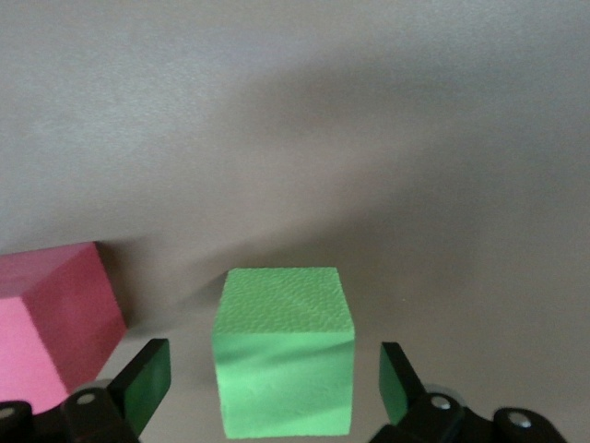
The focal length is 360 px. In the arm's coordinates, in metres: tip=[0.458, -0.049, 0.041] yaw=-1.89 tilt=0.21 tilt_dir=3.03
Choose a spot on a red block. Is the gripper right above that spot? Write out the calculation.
Red block: at (62, 327)
Going straight down, the gripper lands at: (275, 360)
Error right in the picture ≈ -0.093 m
Error up in the picture ≈ 0.021 m
Picture right, in the arm's axes = (cos(yaw), sin(yaw)) = (cos(-1.89), sin(-1.89)) = (-0.314, -0.949)
Picture up, in the arm's axes = (-sin(yaw), cos(yaw)) = (0.949, -0.314)
Move = error right × picture right + error up × picture up = -0.093 × (-0.314, -0.949) + 0.021 × (0.949, -0.314) = (0.049, 0.082) m
New position = tip + move = (0.458, -0.049) + (0.049, 0.082) = (0.507, 0.033) m
Length of the move = √(0.049² + 0.082²) = 0.096 m
Lined up (within 0.02 m)? 0.096 ≥ 0.02, so no
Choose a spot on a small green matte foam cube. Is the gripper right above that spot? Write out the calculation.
Small green matte foam cube: at (283, 329)
Going straight down, the gripper lands at: (275, 360)
Error right in the picture ≈ 0.004 m
Error up in the picture ≈ 0.021 m
Picture right, in the arm's axes = (cos(yaw), sin(yaw)) = (cos(-1.89), sin(-1.89)) = (-0.314, -0.949)
Picture up, in the arm's axes = (-sin(yaw), cos(yaw)) = (0.949, -0.314)
Move = error right × picture right + error up × picture up = 0.004 × (-0.314, -0.949) + 0.021 × (0.949, -0.314) = (0.019, -0.010) m
New position = tip + move = (0.458, -0.049) + (0.019, -0.010) = (0.477, -0.059) m
Length of the move = √(0.019² + (-0.010)²) = 0.021 m
Lined up (within 0.02 m)? 0.021 ≥ 0.02, so no
